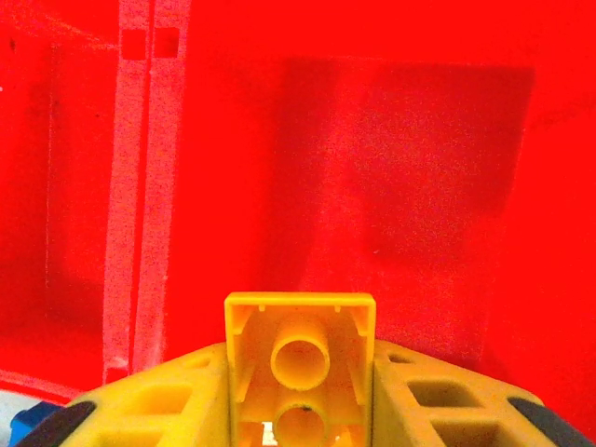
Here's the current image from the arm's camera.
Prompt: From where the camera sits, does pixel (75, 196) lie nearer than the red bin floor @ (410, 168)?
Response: No

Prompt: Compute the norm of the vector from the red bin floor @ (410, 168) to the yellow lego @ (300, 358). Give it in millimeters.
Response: 99

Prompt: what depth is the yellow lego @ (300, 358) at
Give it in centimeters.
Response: 7.7

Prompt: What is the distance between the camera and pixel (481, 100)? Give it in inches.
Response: 5.5

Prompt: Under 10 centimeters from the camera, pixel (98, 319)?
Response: No

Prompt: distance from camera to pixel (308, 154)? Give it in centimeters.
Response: 15.7

